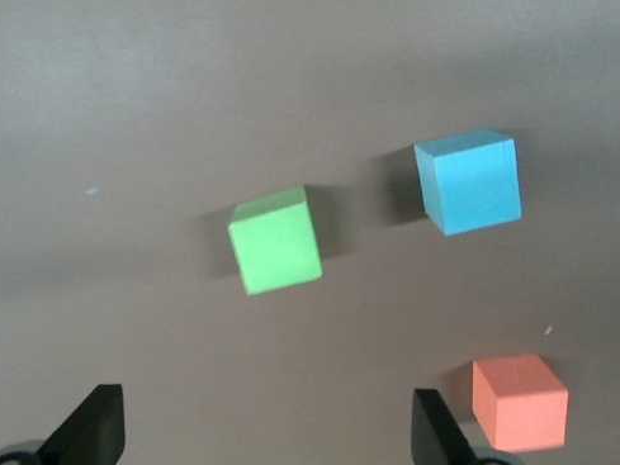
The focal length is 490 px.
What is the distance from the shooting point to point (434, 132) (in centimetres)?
40.8

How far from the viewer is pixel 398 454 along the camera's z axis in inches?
20.12

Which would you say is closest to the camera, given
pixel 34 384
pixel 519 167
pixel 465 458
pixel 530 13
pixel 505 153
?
pixel 465 458

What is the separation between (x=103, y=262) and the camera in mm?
430

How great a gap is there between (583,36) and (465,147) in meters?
0.141

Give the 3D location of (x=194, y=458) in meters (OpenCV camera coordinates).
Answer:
(-0.118, 0.231, 0.501)

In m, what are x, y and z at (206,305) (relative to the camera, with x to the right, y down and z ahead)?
(-0.095, 0.067, 0.447)

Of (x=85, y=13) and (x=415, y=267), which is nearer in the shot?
(x=85, y=13)

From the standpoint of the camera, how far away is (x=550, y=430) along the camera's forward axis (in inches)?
17.21

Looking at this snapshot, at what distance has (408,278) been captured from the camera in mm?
448

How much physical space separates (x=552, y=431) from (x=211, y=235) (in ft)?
1.138

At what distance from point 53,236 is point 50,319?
0.083 m

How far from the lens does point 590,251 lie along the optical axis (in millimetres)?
449

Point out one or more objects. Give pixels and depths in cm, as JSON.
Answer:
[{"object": "green cube", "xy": [274, 242], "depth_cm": 36.6}, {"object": "light blue block", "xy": [468, 180], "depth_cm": 36.0}, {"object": "orange block", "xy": [519, 402], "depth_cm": 42.6}]

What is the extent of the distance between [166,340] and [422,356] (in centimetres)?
24.4

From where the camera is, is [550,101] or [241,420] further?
[241,420]

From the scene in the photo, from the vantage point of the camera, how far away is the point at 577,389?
497 mm

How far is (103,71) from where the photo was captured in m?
0.379
